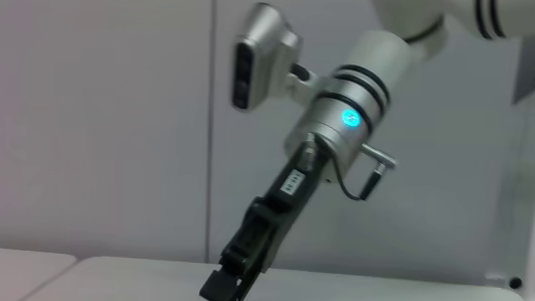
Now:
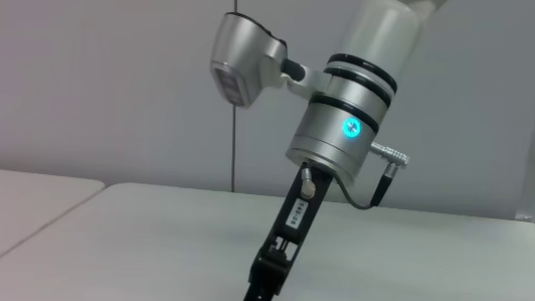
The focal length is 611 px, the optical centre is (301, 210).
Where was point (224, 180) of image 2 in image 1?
[197, 251]
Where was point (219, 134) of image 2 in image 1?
[192, 205]
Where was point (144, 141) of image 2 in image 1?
[117, 213]
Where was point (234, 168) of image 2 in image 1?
[207, 238]
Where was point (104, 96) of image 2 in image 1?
[78, 170]
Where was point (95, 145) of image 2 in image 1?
[68, 218]
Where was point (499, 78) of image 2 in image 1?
[460, 148]
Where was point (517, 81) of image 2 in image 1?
[477, 151]
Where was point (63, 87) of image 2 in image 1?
[38, 162]
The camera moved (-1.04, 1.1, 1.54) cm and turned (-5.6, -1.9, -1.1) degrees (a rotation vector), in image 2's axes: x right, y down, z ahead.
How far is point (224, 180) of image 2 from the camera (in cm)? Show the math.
Same point in image 1: (197, 251)
Lens distortion: small
With the camera's turn undone = (197, 251) rotated by (5.6, 1.9, 1.1) degrees = (218, 189)
Parallax in y = 189 - 180 = 9 px, too small to triangulate
Depth by eye ≈ 84.2 cm
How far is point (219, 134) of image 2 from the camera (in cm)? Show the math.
Same point in image 1: (192, 205)
Lens distortion: small
With the camera's turn undone = (192, 205) rotated by (5.6, 1.9, 1.1) degrees = (213, 143)
Parallax in y = 143 - 134 = 9 px, too small to triangulate
Depth by eye ≈ 82.3 cm
